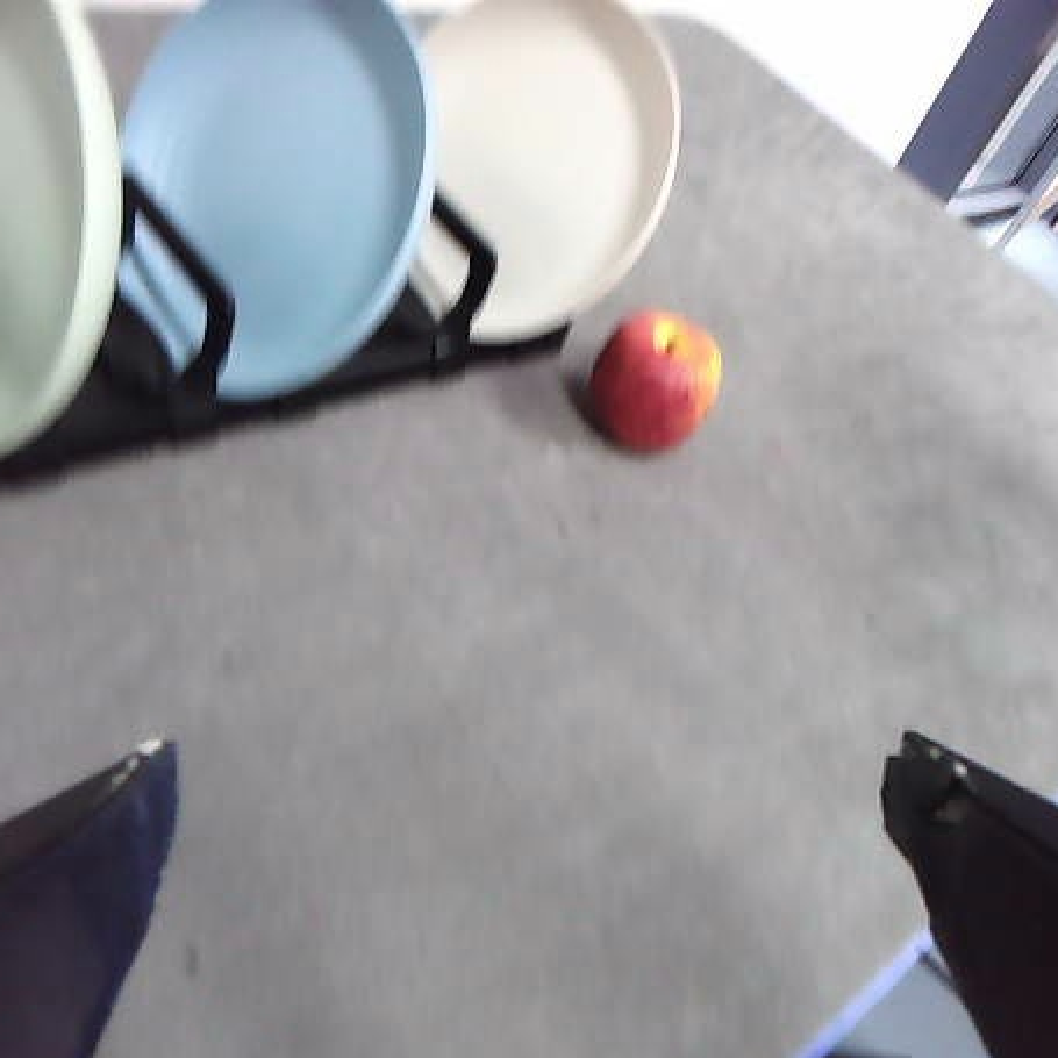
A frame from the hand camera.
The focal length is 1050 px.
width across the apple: 7 centimetres
